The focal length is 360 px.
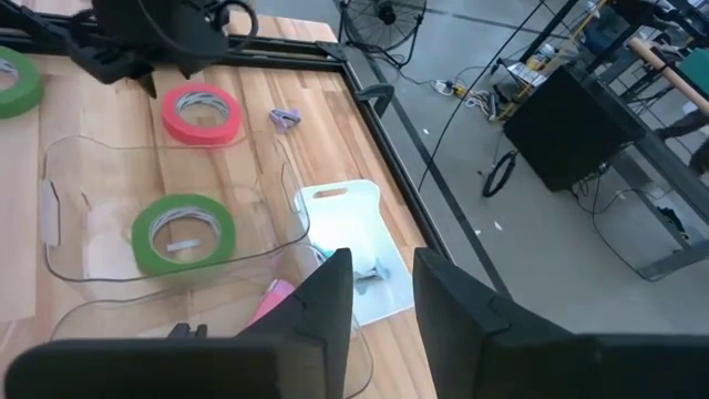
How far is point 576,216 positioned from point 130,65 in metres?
2.789

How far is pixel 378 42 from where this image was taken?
2532 millimetres

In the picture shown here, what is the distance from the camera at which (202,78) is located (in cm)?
64.7

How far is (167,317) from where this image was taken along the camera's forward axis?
0.411 metres

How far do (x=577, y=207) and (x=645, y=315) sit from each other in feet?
2.538

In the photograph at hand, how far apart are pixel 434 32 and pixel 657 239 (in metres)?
2.485

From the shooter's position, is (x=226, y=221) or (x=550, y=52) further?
(x=550, y=52)

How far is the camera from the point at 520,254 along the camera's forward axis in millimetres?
2059

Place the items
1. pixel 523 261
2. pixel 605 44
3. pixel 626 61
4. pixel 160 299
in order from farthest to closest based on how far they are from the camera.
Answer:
pixel 605 44
pixel 626 61
pixel 523 261
pixel 160 299

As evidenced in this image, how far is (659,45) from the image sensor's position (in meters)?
2.227

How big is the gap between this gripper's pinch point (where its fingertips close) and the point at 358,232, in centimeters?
46.7

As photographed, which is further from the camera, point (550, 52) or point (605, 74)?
point (550, 52)

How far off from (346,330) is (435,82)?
2957 millimetres

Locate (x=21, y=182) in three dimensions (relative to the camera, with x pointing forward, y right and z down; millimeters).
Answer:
(434, -401, -24)

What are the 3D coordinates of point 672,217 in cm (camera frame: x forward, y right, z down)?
(253.3, 230.4, 11.3)

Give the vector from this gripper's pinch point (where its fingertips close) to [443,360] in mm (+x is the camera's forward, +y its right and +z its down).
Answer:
(-29, 10, 17)

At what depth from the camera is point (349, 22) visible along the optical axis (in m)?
2.499

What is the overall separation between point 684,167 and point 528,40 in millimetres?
1973

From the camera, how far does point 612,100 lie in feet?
7.165

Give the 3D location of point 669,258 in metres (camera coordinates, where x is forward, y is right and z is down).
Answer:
(2.381, 2.144, 0.382)

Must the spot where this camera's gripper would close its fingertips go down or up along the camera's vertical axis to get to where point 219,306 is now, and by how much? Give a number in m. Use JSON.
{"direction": "down", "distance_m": 0.110}

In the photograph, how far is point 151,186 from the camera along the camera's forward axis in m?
0.493

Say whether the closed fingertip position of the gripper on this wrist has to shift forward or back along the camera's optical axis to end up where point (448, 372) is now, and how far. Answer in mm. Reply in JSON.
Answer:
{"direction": "back", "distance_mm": 31}

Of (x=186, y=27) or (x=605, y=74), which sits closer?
(x=186, y=27)

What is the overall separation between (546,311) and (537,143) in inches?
47.52

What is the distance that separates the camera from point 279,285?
443 mm

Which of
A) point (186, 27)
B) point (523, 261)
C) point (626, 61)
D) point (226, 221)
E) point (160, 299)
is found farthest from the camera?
point (626, 61)
